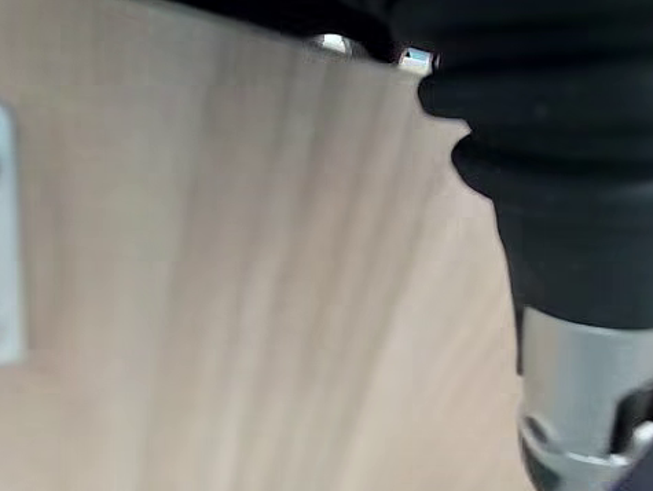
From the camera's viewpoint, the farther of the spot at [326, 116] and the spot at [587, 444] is the spot at [326, 116].
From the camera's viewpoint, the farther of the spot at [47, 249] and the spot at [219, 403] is the spot at [219, 403].
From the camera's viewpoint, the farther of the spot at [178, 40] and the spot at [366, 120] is the spot at [366, 120].
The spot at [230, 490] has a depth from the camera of 18.7 centimetres.
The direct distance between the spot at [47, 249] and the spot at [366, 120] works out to 9.3 centimetres.
